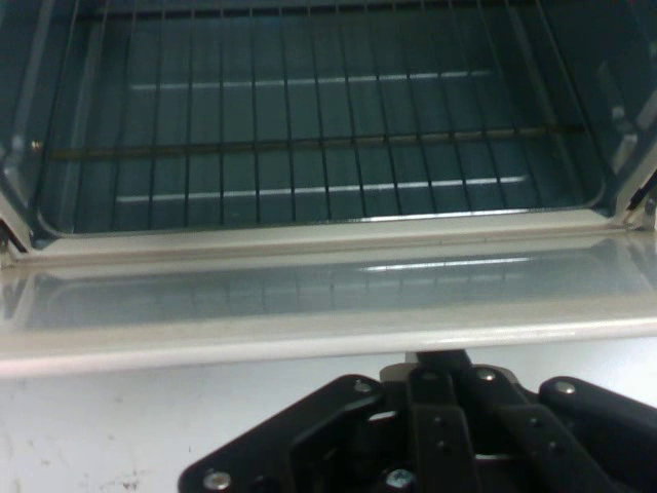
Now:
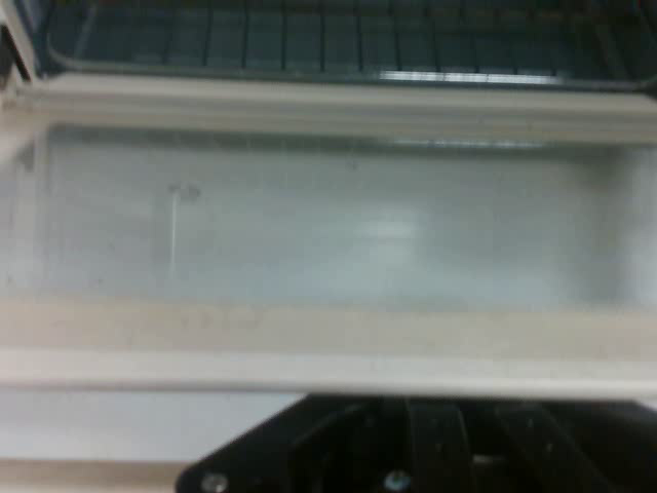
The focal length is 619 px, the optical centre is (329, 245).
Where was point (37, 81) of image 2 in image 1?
[33, 250]
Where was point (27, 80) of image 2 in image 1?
[24, 252]
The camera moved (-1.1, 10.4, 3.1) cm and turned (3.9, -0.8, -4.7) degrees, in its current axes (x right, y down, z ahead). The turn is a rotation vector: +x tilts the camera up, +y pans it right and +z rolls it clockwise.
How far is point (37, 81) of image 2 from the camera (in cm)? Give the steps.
Match in image 1: (33, 250)
Lens distortion: small
Corrected for the turn = (33, 250) rotated by (-3.9, 0.8, 4.7) degrees = (42, 268)
Parallax in y = 268 − 81 = 187 px
Pixels from centre = 268 − 245 = 23 px
Depth = (focal length × move down − pixels from centre × move ahead) ÷ parallax = (619 × 10.4 − 23 × 3.1) ÷ 187 = (6437.6 − 71.3) ÷ 187 = 6366.3 ÷ 187 = 34.0 cm
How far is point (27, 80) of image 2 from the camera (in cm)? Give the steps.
Match in image 1: (24, 252)
Lens distortion: small
Corrected for the turn = (24, 252) rotated by (-3.9, 0.8, 4.7) degrees = (33, 269)
Parallax in y = 269 − 80 = 189 px
Pixels from centre = 269 − 245 = 24 px
Depth = (focal length × move down − pixels from centre × move ahead) ÷ parallax = (619 × 10.4 − 24 × 3.1) ÷ 189 = (6437.6 − 74.4) ÷ 189 = 6363.2 ÷ 189 = 33.7 cm
